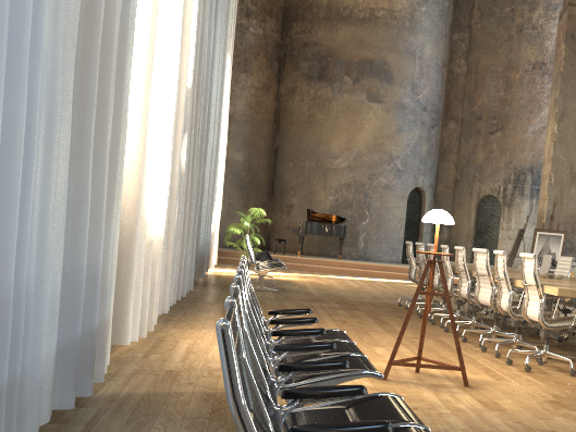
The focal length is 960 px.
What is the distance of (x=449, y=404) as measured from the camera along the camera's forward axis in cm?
605

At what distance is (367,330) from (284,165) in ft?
59.4

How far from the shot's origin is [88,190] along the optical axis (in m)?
4.61

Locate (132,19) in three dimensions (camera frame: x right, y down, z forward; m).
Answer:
(-0.88, -1.11, 5.75)

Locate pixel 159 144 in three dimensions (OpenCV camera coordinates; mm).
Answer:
(-982, -543, 7664)

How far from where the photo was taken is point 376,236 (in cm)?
2735

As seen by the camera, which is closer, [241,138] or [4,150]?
[4,150]

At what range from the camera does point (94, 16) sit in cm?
460

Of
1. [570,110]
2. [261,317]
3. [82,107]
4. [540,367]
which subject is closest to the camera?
[82,107]

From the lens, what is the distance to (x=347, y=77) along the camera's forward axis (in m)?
27.4

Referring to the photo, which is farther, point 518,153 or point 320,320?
point 518,153

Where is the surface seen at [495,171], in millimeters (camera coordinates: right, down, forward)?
(6122, -1323, 28011)

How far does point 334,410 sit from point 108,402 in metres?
2.09

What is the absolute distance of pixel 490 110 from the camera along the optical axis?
2830cm

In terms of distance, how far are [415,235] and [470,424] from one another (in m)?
23.1

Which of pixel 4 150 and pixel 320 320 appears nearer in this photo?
pixel 4 150

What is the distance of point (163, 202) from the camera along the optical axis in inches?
334

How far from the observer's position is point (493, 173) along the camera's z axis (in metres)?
28.0

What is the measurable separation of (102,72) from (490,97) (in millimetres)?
24538

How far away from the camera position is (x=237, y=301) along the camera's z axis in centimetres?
285

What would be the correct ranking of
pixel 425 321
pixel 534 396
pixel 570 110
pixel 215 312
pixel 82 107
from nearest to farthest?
pixel 82 107 < pixel 534 396 < pixel 425 321 < pixel 215 312 < pixel 570 110

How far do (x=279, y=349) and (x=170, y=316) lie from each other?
240 inches

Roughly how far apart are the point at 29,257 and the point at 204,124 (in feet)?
31.4
